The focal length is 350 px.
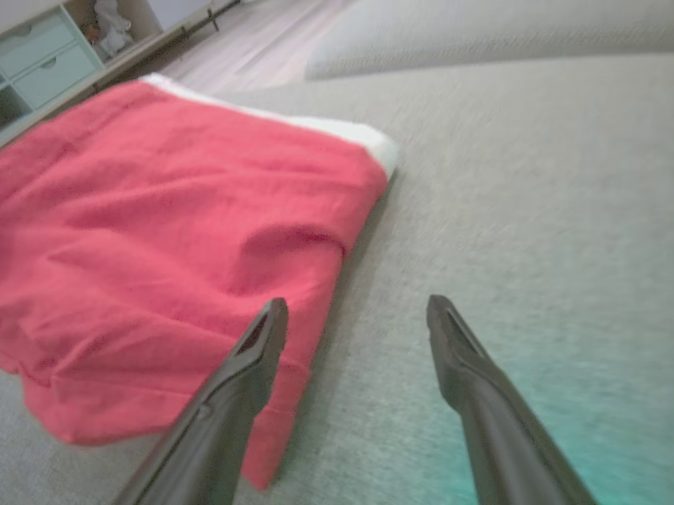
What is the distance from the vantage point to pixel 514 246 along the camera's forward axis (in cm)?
14.1

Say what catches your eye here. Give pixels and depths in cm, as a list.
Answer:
- garment [141, 231]: 13.7 cm

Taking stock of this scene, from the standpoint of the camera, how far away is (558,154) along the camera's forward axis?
0.170 meters

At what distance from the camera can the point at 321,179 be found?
0.149 m

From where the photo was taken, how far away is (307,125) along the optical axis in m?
0.186

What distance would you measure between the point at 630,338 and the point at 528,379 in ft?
0.118

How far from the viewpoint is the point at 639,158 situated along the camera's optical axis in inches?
6.06

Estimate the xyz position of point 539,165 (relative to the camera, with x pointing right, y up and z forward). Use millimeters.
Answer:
(100, 43, 169)

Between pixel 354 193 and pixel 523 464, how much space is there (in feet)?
0.391

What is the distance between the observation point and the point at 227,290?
4.90 inches

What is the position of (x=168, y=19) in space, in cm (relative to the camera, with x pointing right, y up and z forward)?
(-104.6, 144.6, 225.5)

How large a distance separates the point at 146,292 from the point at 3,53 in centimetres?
224.8

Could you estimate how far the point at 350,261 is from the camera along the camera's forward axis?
6.45 inches

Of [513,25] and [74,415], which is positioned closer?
[74,415]

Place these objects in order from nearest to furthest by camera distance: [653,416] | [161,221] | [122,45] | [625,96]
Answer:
1. [653,416]
2. [161,221]
3. [625,96]
4. [122,45]

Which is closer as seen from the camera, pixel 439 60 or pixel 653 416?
pixel 653 416

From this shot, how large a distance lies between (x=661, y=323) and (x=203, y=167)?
0.591 ft

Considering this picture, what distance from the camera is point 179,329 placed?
106mm
